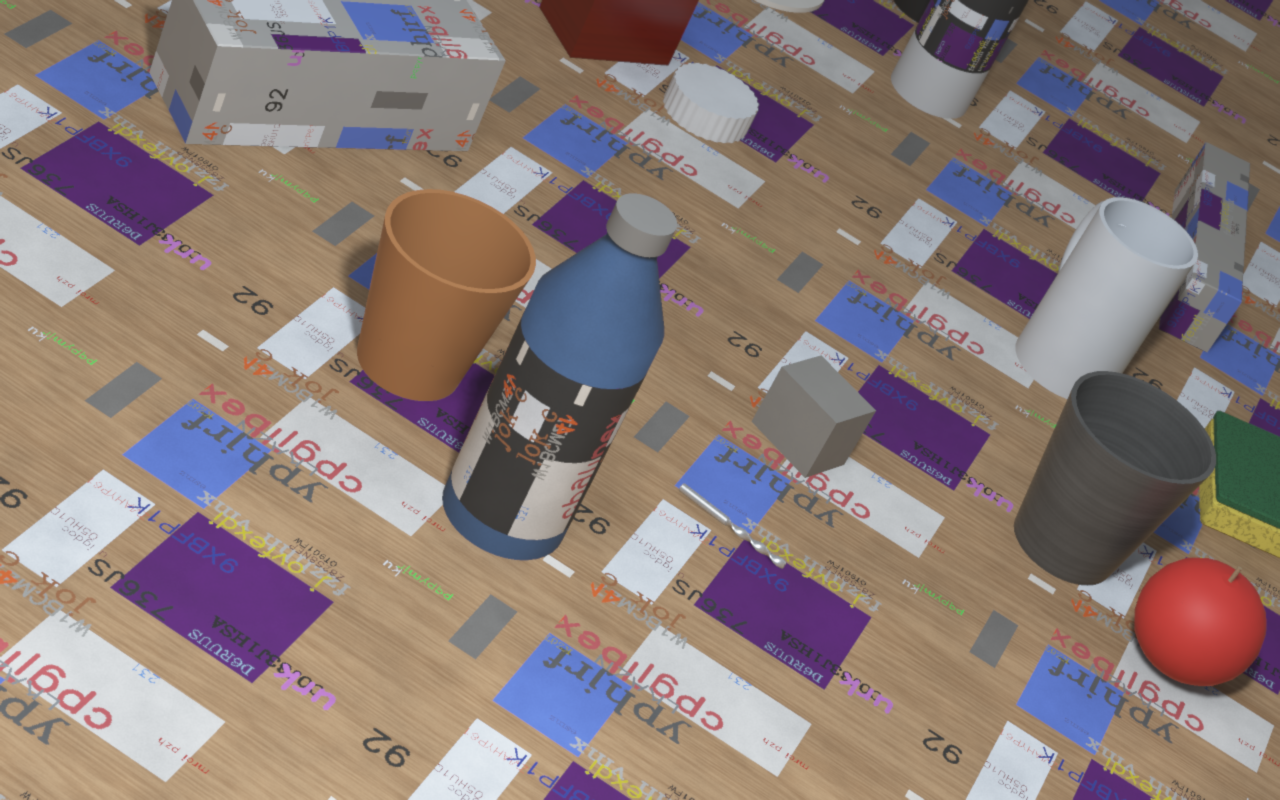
Operator: Which one's further back, the cup located at [1101, 491] or the surface at [651, 797]?
Robot: the cup located at [1101, 491]
Operator: How far away from the viewer does the cap located at [710, 103] sit? Measure in centimeters.
Robot: ~158 cm
Operator: Range to the mug located at [1105, 293]? Measure in centimeters.
Robot: ~147 cm
Operator: How far does the surface at [416, 177] lie from the point of view of this shot? Measure in centimeters.
Robot: ~143 cm
